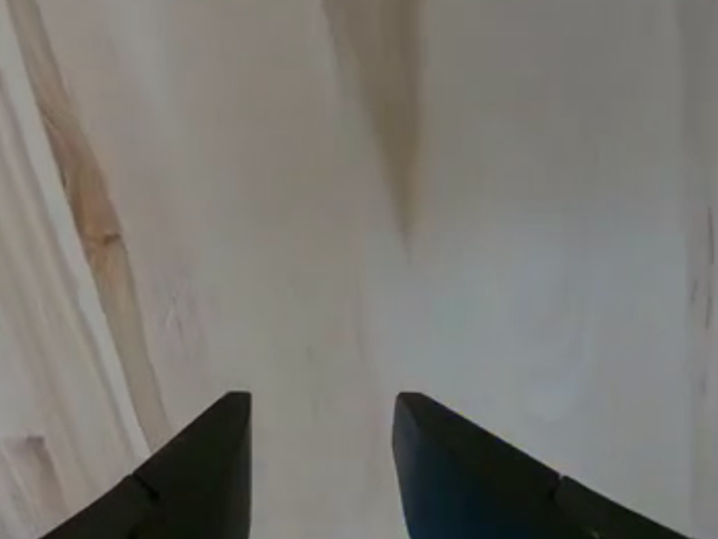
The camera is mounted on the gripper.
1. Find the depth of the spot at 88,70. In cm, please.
19.2 centimeters
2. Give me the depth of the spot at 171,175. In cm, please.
19.8 centimeters
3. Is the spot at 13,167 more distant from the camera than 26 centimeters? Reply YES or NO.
NO
